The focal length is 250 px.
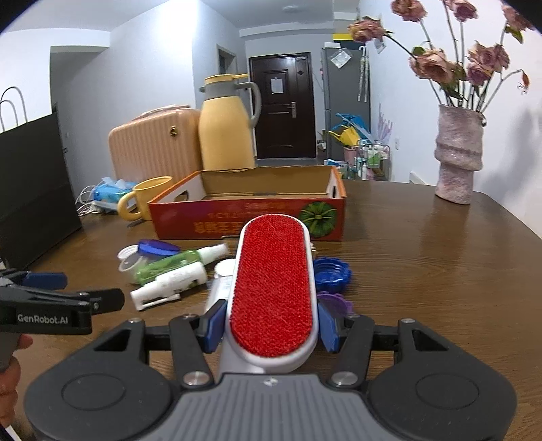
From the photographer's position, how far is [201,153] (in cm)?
62.4

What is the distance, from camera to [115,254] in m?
0.395

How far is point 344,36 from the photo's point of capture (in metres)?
2.211

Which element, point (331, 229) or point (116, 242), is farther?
point (116, 242)

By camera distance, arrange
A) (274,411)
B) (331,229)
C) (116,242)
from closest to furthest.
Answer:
(274,411), (331,229), (116,242)

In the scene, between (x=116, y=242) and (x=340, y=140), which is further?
(x=340, y=140)

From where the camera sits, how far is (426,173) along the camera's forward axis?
3.738 ft

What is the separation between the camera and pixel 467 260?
0.986 feet

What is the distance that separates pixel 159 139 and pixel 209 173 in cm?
18.8

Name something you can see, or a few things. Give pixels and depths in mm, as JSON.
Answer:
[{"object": "white lint brush", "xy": [274, 292], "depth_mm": 133}, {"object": "cardboard box", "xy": [226, 210], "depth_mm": 376}, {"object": "blue lid", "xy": [332, 271], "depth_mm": 294}, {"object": "tabletop", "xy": [423, 271], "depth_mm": 294}]

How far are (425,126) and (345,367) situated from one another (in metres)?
1.470

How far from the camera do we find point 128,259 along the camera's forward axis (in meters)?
0.327

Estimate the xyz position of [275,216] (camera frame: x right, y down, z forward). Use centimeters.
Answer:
(0.3, -2.1, 18.7)

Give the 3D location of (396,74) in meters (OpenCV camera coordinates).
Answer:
(0.927, -1.264, 1.389)

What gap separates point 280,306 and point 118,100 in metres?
3.708

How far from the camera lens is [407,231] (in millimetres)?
391

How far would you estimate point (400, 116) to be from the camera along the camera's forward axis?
1.467m

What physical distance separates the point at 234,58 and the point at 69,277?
441.6cm
